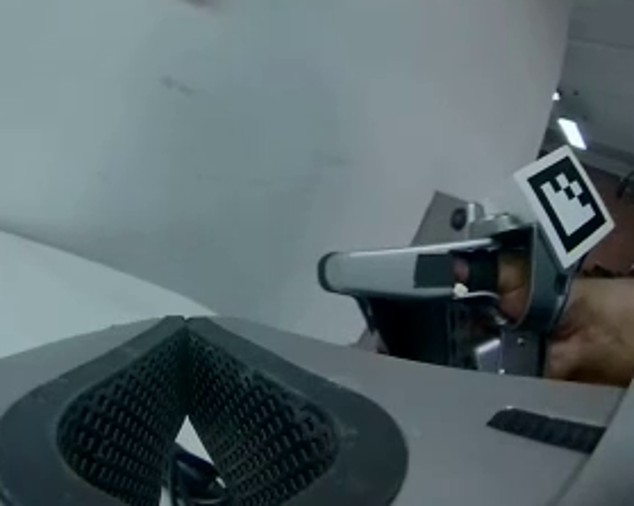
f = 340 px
[request] Which is farther from the spot the photo was taken from, the spot at pixel (264,205) or the spot at pixel (171,155)?
[reply] the spot at pixel (264,205)
[request] Estimate depth: the spot at pixel (251,441).
[reply] 8.7 cm
[request] What distance separates the spot at pixel (276,23) from the camera?
[reply] 54.7 cm
[request] Quick sanity check: the spot at pixel (348,332) more than 90 cm out from the camera? Write 1 for yes and 0 for no.
[reply] 1
